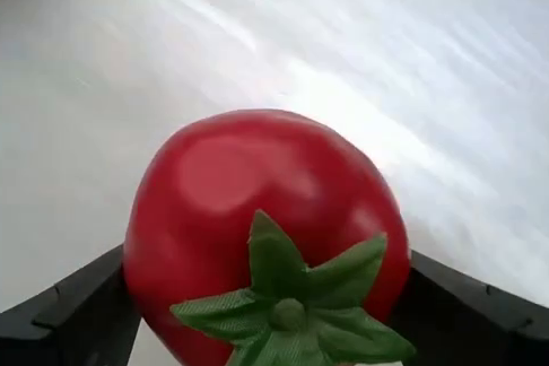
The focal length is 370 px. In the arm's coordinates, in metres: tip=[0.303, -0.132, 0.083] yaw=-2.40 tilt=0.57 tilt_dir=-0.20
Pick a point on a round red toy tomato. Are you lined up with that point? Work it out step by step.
Round red toy tomato: pixel (253, 225)
Going straight down, the gripper lands at: (259, 255)
Offset right in the picture ≈ 0.010 m
Offset up in the picture ≈ 0.010 m
Picture right, in the arm's axes = (cos(yaw), sin(yaw)) = (cos(-2.40), sin(-2.40)) = (-0.737, -0.675)
Picture up, in the arm's axes = (-sin(yaw), cos(yaw)) = (0.675, -0.737)
Move = offset right × picture right + offset up × picture up = 0.010 × (-0.737, -0.675) + 0.010 × (0.675, -0.737) = (-0.001, -0.014) m
New position = tip + move = (0.303, -0.132) + (-0.001, -0.014) = (0.302, -0.146) m
Distance to move = √((-0.001)² + (-0.014)²) = 0.014 m
Lined up (within 0.02 m)? 0.014 < 0.02, so yes
